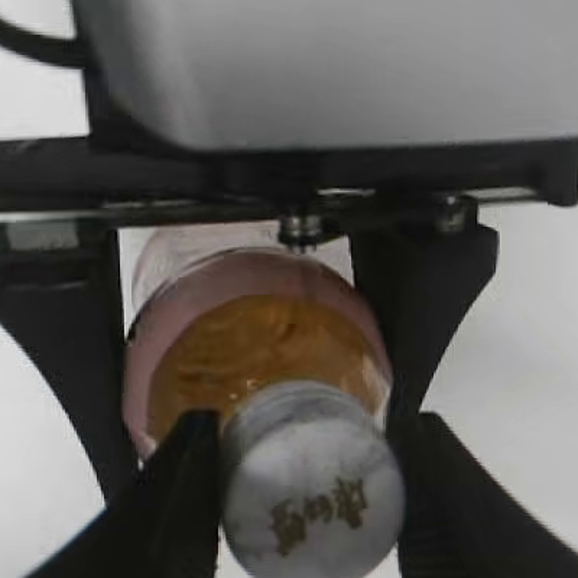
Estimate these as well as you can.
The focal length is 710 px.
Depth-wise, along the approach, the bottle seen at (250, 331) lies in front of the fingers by 2.5 cm.
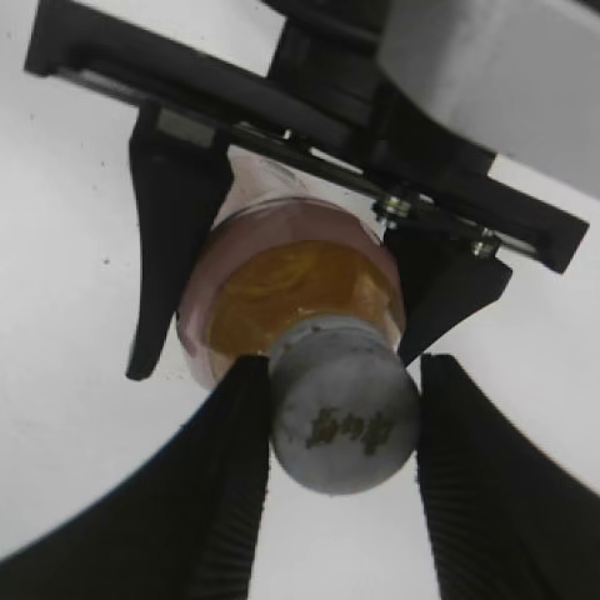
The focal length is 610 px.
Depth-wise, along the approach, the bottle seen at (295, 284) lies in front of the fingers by 2.4 cm.
